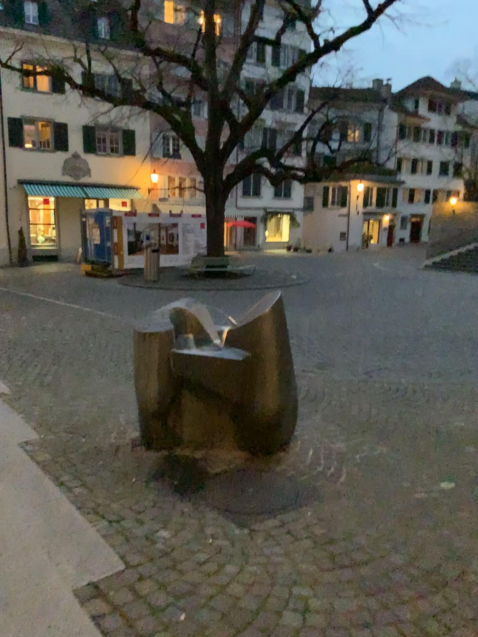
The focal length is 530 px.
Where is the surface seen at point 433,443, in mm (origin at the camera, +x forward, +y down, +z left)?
(4215, 1049, -1557)

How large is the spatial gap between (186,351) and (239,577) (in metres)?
1.71

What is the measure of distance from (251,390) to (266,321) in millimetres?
496

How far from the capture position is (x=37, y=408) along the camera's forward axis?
4.52 metres

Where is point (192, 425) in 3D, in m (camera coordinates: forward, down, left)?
(3.85, 0.83, 0.34)

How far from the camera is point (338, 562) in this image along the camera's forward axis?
2.46 meters

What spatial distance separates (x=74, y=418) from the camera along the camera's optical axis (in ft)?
14.5

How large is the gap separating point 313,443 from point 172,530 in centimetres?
176

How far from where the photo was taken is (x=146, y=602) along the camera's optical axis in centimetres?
209

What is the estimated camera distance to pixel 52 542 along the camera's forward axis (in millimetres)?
2434

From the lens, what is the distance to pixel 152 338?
149 inches

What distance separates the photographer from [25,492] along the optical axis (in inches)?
114

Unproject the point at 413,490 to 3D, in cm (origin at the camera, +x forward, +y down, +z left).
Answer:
(336, 114, -111)

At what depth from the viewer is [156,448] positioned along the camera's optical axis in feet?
12.7

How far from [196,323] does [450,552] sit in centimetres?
236

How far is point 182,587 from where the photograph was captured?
2.20 meters

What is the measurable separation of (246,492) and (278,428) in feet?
1.92

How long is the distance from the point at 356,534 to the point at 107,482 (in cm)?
150
